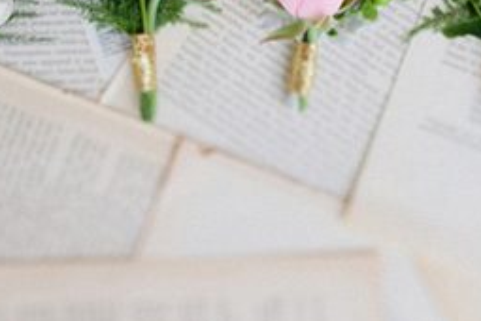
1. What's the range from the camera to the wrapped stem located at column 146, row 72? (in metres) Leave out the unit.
0.543
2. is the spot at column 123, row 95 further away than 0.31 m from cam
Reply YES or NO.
YES
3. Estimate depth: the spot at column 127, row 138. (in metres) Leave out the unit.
0.552
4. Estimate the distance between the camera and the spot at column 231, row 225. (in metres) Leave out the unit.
0.551
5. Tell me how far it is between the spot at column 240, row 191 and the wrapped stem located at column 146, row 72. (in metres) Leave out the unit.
0.062
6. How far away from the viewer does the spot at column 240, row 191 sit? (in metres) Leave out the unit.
0.552
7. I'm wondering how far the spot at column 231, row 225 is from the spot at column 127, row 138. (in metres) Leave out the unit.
0.054
